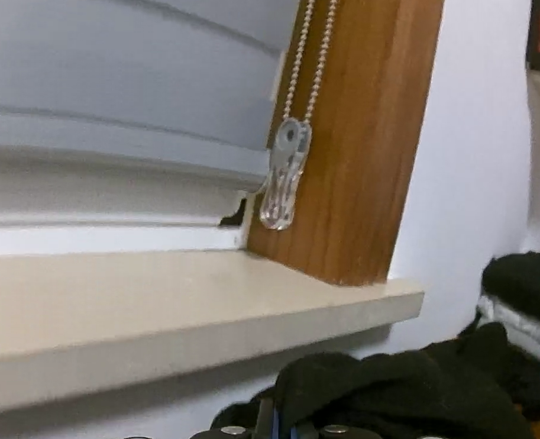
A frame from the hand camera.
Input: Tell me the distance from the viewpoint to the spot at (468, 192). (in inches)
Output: Approx. 21.2 inches.
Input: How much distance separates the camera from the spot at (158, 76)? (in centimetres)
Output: Approx. 29.0 centimetres.
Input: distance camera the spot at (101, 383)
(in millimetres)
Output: Approx. 181 millimetres.
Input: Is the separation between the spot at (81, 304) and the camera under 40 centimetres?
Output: Yep.
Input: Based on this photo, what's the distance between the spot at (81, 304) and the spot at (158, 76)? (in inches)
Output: Approx. 6.4 inches.
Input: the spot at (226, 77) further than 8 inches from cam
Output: Yep.
